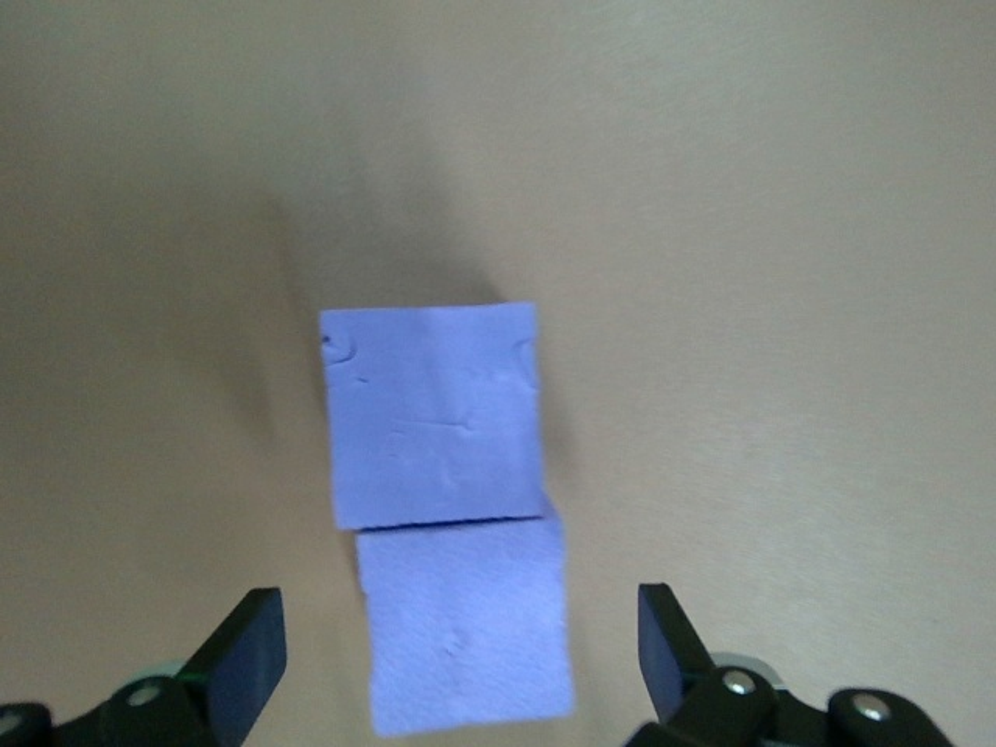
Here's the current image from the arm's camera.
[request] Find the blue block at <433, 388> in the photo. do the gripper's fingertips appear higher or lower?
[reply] lower
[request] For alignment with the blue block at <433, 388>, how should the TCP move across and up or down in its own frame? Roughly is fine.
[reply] left by 1 cm and up by 6 cm
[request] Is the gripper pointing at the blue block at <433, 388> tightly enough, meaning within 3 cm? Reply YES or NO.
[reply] NO
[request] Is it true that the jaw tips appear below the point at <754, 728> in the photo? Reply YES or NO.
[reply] NO
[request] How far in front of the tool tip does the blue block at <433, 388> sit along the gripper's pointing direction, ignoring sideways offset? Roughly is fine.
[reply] 1 cm
